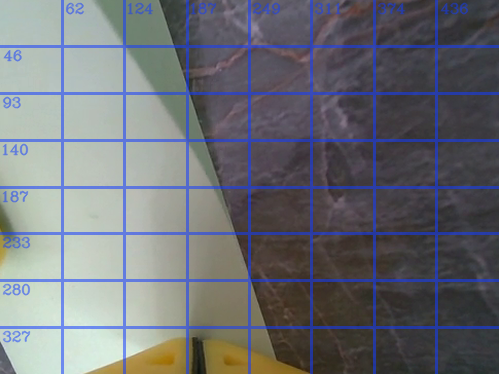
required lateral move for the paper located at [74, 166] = left
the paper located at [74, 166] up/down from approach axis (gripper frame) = up 4.1 cm
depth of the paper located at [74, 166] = 8.8 cm
